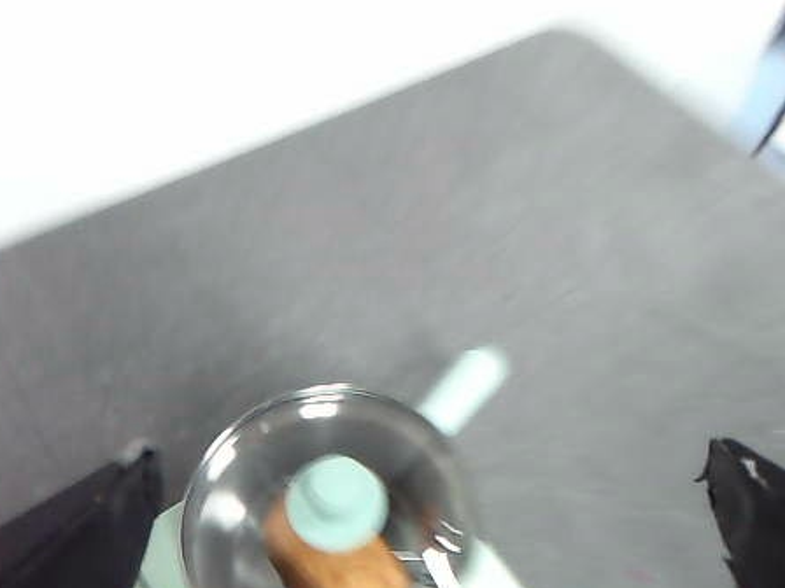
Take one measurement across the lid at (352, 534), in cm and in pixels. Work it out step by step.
Actual size: about 15.1 cm
Endpoints: (182, 513), (469, 549)
Apparent size = sqrt((469 - 182)^2 + (549 - 513)^2) = 289 px
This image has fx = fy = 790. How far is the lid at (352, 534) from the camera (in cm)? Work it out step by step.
Depth = focal length * actual size / apparent size = 790 * 15.1 / 289 = 41.3 cm
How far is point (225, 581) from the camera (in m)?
0.404
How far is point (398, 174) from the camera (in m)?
0.793
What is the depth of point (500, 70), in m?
0.920
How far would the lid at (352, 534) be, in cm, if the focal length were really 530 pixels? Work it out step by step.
Depth = focal length * actual size / apparent size = 530 * 15.1 / 289 = 27.7 cm
